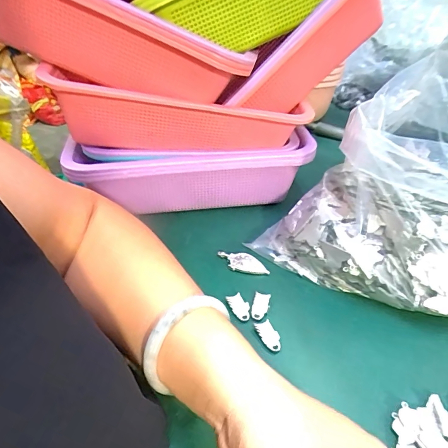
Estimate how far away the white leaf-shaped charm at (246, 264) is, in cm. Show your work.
Opposite edges: (217, 252), (269, 274)
True size: about 6.2 cm
Size in the image = sqrt((269 - 217)^2 + (274 - 252)^2) = 56 px
Focal length: about 360 px
Depth = focal length * true size / size in the image = 360 * 6.2 / 56 = 39.9 cm
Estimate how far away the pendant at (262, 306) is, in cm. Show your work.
Opposite edges: (262, 293), (257, 320)
True size: about 2.7 cm
Size in the image = sqrt((262 - 257)^2 + (320 - 293)^2) = 27 px
Depth = focal length * true size / size in the image = 360 * 2.7 / 27 = 36.0 cm
